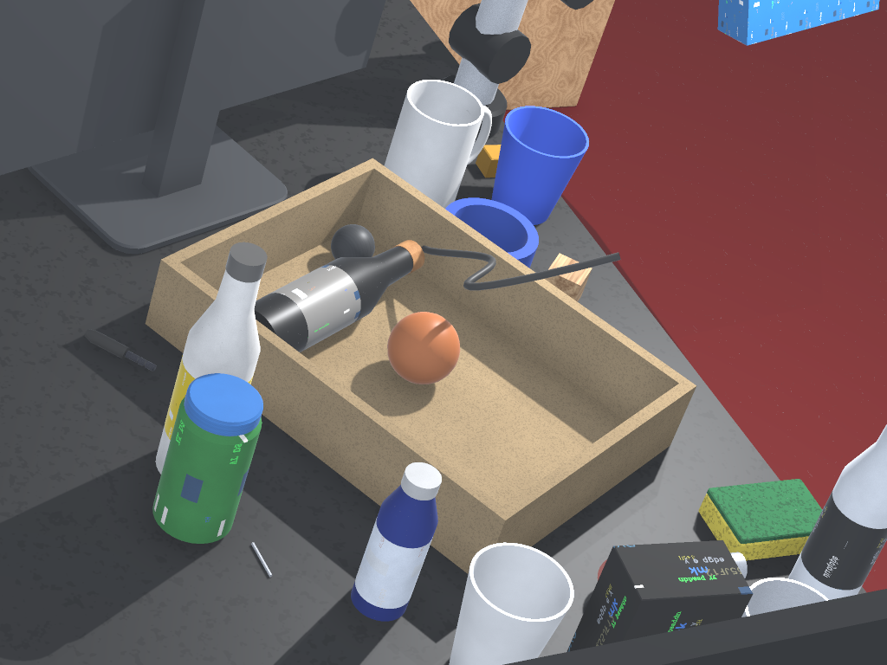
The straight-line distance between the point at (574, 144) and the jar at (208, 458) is 0.70 metres.
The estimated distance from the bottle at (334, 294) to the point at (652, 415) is 0.31 metres.
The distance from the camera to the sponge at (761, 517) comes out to 2.07 metres.
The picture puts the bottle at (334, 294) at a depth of 2.10 metres.
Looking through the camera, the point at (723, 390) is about 3.45 metres away.
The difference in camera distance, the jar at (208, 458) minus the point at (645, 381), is -0.31 metres.
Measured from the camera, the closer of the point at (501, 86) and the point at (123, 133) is the point at (123, 133).
